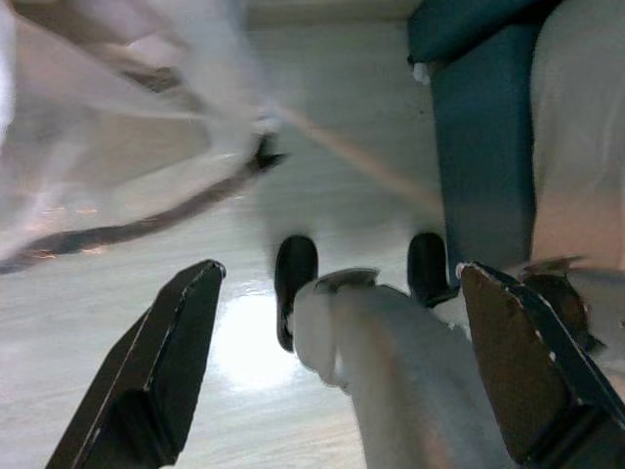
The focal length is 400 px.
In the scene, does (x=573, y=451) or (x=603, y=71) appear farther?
(x=603, y=71)

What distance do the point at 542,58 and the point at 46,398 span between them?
2.809 ft

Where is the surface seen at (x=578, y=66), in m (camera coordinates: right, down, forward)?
(0.294, -0.186, 0.444)

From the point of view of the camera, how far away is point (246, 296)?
0.660 metres

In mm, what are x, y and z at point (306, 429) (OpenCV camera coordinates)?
(-16, 336, 679)

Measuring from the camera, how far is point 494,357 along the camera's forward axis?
9.3cm

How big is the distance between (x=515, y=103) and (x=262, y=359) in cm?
53.7

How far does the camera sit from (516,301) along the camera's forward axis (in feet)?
0.283

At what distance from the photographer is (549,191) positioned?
478 mm

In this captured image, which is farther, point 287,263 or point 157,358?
point 287,263

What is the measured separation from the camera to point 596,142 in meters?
0.422

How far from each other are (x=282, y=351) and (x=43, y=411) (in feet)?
1.245

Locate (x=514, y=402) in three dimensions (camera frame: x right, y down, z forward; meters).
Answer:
(0.042, 0.036, 0.083)

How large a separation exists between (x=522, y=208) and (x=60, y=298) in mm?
686

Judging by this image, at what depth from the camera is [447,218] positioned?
0.710 metres

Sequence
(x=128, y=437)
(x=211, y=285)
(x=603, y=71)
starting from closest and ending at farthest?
1. (x=128, y=437)
2. (x=211, y=285)
3. (x=603, y=71)

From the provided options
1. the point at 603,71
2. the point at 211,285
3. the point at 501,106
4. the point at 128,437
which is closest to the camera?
the point at 128,437

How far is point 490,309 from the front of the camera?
96 millimetres

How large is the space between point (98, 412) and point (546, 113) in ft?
1.824

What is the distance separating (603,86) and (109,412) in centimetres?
51.7

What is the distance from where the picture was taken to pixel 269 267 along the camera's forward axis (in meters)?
0.672

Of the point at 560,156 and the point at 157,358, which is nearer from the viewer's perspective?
the point at 157,358

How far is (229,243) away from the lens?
65.9 cm
